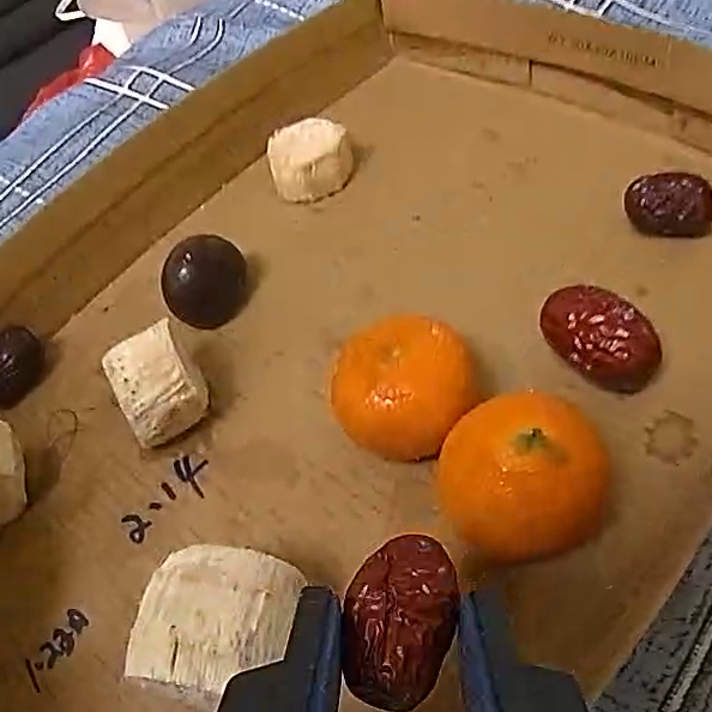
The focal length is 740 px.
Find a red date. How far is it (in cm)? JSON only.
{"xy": [404, 593], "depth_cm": 11.8}
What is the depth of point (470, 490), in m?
0.144
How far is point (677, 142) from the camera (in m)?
0.230
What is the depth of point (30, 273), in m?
0.217
